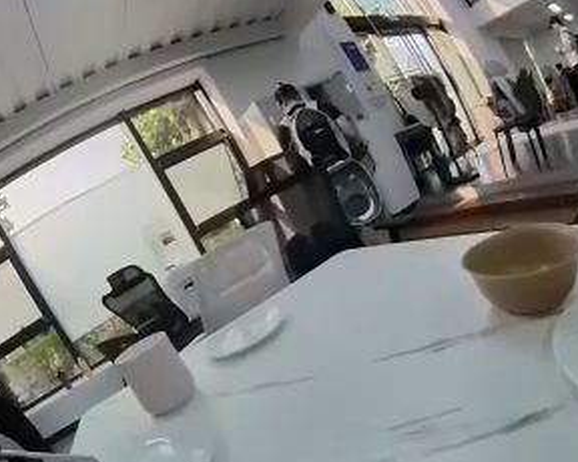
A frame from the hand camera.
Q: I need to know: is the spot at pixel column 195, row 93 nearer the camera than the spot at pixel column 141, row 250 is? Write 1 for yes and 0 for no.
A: 0
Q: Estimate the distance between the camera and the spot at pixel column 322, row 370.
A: 0.31 meters
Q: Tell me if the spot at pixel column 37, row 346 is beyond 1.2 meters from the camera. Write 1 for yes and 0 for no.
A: 1
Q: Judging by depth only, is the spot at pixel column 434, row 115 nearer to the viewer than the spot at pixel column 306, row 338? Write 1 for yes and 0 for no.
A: 0
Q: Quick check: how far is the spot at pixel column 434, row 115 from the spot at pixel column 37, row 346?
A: 4.92 meters
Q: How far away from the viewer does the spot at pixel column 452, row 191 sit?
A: 3.54 meters
